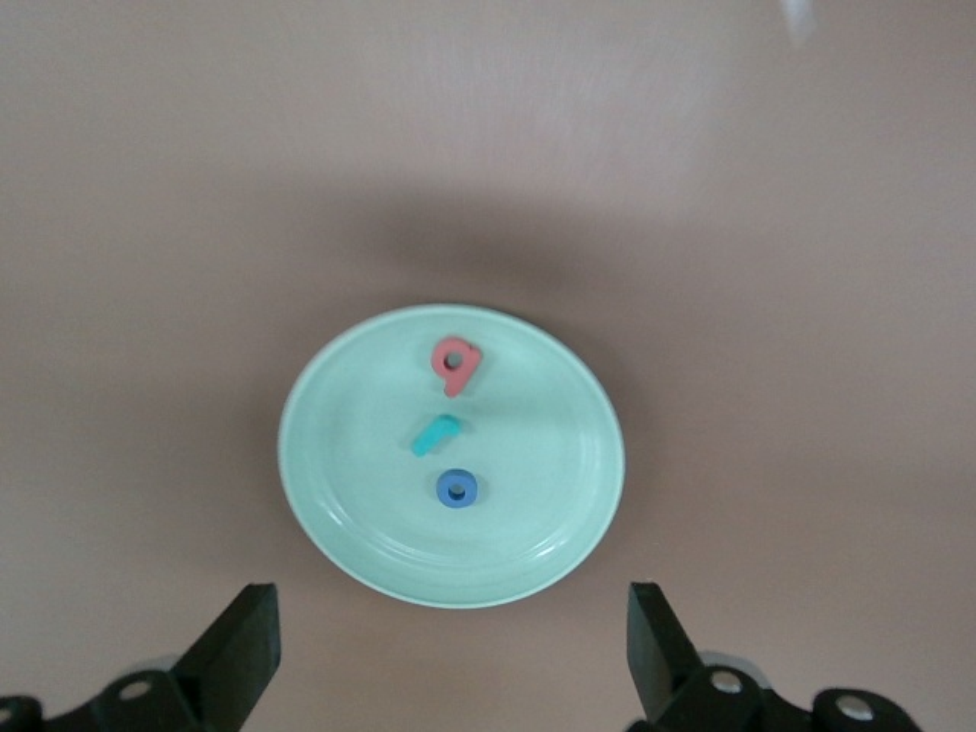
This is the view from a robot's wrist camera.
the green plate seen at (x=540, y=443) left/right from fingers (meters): 0.039 to the right
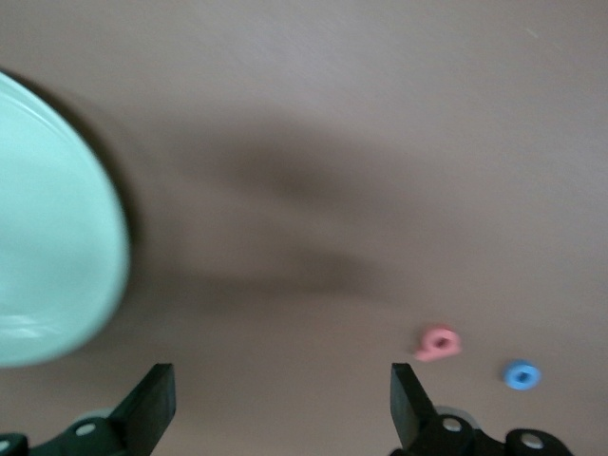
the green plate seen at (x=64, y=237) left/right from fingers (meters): 0.149 to the left
